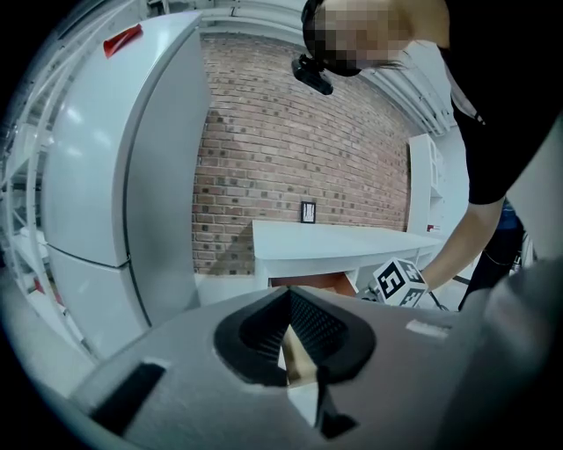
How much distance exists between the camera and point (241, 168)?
2.544 feet

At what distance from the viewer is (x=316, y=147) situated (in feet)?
2.940

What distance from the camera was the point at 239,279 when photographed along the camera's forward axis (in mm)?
832

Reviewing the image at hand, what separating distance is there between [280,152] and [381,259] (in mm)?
828

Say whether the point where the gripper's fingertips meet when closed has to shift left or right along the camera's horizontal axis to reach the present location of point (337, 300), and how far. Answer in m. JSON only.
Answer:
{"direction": "right", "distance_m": 0.026}

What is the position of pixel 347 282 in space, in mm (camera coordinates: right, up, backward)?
(224, -223, -437)

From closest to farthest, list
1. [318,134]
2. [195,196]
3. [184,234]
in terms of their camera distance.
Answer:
[184,234] < [195,196] < [318,134]

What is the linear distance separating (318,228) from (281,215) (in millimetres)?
275

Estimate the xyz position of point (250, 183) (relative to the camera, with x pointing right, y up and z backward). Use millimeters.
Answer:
(-225, 246, -805)

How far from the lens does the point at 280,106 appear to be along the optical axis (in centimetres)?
77.8

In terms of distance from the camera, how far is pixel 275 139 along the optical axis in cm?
80.8

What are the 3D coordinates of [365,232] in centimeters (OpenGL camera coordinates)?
(50.9, -6.7, -77.5)

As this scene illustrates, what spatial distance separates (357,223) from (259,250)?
41.72 inches

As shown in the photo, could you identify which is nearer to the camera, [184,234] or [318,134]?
[184,234]

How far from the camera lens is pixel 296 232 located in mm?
574

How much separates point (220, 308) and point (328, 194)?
1013 mm

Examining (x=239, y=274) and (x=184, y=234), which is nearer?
(x=184, y=234)

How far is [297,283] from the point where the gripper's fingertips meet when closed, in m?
0.383

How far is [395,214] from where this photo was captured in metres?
1.268

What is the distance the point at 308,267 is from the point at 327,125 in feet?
3.576

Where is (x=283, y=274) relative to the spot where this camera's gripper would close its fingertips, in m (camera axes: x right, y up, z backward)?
(-0.014, -0.089, -0.233)

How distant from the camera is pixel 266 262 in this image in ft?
1.059

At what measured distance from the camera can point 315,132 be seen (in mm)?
879

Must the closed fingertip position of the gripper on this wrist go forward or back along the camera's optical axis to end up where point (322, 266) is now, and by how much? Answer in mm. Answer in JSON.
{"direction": "forward", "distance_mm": 250}

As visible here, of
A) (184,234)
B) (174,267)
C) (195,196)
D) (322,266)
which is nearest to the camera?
(322,266)

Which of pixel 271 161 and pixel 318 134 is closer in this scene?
pixel 271 161

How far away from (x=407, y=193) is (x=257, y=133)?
1831mm
